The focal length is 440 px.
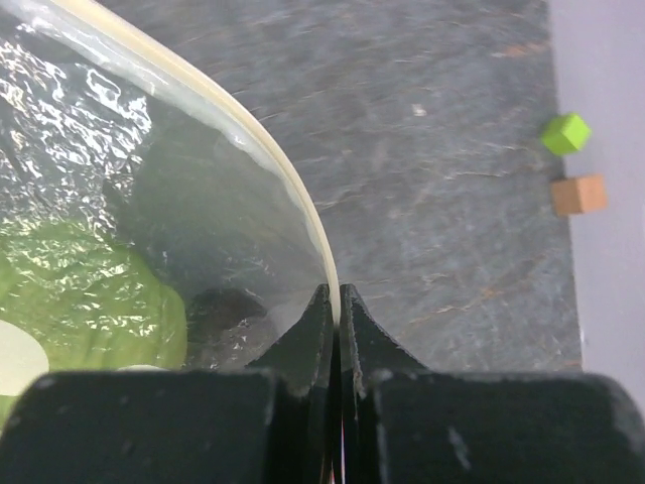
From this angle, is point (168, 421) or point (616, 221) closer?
point (168, 421)

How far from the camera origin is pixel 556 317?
0.378 metres

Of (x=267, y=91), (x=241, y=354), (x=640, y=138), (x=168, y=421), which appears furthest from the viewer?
(x=640, y=138)

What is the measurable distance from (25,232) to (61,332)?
0.035 metres

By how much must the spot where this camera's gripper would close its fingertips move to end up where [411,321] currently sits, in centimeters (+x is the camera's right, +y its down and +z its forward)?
(6.3, 4.3, 18.1)

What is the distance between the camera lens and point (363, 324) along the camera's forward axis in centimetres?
10.4

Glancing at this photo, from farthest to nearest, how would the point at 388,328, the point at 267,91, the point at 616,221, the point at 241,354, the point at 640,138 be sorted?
the point at 616,221
the point at 640,138
the point at 388,328
the point at 267,91
the point at 241,354

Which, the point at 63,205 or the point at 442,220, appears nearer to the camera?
the point at 63,205

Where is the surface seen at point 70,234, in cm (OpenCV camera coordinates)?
(-8.6, -0.3, 15.2)

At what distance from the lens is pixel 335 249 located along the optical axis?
31.3cm

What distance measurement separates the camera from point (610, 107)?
1.211 feet

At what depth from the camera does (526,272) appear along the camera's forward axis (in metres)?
0.368

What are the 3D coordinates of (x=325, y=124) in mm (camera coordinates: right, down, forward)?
(2, -84, 312)

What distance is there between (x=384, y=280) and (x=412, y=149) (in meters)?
0.104

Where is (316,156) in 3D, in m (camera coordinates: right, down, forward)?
(-0.003, -0.060, 0.310)

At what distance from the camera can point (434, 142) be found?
341 mm

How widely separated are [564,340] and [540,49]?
0.262m

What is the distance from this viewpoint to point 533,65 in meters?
0.376

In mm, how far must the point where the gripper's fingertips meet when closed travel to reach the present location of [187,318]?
61

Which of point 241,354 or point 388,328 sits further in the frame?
point 388,328

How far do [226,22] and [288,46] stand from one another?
0.143ft

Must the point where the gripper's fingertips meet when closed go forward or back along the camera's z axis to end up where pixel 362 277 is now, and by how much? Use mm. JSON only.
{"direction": "forward", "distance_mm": 169}

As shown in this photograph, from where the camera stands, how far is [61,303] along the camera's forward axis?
14.5 cm

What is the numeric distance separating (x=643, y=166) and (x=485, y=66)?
6.15 inches

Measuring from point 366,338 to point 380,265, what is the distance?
0.758 feet

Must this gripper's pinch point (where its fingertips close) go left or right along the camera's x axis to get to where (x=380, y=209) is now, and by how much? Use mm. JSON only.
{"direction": "right", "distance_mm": 38}

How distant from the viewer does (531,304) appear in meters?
0.369
